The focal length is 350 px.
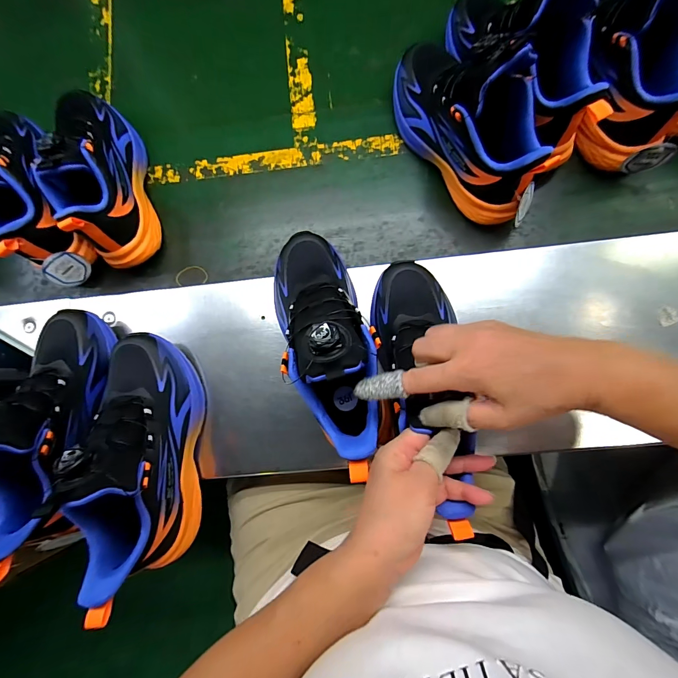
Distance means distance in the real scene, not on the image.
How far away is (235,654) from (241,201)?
47.4 cm

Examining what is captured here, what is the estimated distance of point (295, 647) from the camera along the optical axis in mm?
219

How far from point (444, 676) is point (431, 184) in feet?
1.567

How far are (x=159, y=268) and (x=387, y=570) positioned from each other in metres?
0.444

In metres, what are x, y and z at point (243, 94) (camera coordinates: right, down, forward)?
(-0.137, -0.352, 0.502)

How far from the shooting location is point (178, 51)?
52.0 cm

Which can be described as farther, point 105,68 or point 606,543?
point 606,543

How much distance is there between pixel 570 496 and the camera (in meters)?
0.861

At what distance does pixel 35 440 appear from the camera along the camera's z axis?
31.6 centimetres

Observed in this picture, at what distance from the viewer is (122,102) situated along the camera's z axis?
1.648 feet

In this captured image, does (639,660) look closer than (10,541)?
Yes

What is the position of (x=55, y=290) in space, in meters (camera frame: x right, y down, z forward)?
(-0.392, -0.067, 0.480)

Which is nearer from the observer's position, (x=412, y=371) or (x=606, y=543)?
(x=412, y=371)

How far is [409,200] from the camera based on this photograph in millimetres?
463

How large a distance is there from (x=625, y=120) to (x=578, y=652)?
0.497m

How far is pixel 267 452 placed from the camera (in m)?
0.410

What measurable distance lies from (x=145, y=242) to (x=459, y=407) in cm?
41.9

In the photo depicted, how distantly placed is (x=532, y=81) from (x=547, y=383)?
327 millimetres

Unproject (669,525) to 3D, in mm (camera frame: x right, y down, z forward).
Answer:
(650, 367, 684)

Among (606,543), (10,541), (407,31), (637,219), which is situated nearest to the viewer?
(10,541)

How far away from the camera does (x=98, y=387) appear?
39.5 centimetres

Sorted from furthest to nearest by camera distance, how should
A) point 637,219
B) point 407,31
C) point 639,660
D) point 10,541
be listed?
point 407,31, point 637,219, point 10,541, point 639,660

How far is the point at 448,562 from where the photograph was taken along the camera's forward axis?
0.276 metres
